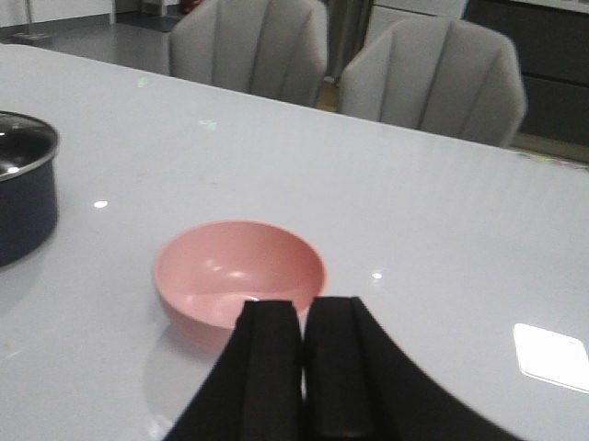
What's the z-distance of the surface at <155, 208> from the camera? 20.3 inches.
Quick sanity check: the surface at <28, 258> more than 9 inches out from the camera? Yep.
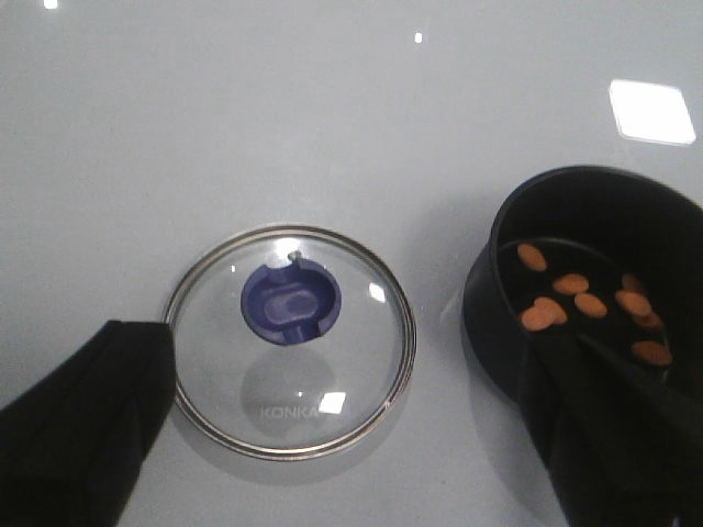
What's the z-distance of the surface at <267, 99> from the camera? 19.3 inches.
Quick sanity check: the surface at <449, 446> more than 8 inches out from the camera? Yep.
